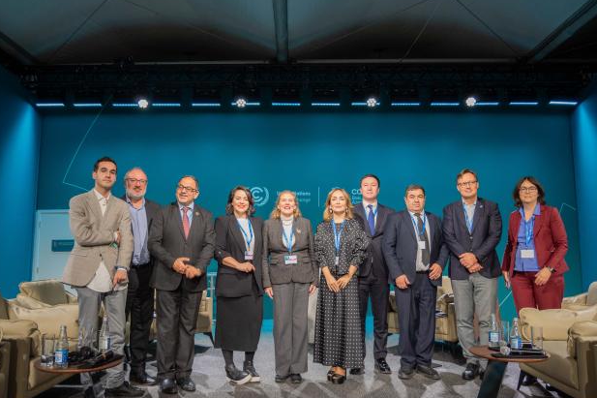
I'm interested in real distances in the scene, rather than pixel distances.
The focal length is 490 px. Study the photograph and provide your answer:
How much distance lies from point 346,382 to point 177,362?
4.46ft

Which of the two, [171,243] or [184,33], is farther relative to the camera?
[184,33]

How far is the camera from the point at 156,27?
22.0 ft

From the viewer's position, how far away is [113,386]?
352 cm

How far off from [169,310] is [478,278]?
8.42ft

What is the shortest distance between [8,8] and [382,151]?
562cm

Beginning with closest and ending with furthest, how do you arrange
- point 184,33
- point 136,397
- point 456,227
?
point 136,397 → point 456,227 → point 184,33

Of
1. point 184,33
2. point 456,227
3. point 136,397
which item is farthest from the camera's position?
point 184,33

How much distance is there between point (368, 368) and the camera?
4421 mm

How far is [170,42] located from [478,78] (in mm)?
4749

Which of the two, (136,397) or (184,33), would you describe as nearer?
(136,397)

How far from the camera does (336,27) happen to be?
21.8 feet

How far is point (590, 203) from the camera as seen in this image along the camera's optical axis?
24.9 feet

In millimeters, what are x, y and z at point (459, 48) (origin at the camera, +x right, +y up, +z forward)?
(2418, 2259, 7398)

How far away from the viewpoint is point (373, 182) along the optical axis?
464 cm

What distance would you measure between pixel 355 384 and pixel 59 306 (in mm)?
2503

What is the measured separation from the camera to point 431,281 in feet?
13.8

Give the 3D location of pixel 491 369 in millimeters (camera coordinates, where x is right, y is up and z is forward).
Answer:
(1165, -1030, 2982)

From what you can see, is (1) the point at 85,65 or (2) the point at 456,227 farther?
(1) the point at 85,65

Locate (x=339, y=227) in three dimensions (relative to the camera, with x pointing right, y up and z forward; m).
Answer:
(0.34, -0.24, 4.13)

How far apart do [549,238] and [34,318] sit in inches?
165

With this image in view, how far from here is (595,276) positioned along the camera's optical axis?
7470mm

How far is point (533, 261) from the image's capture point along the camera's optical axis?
406cm
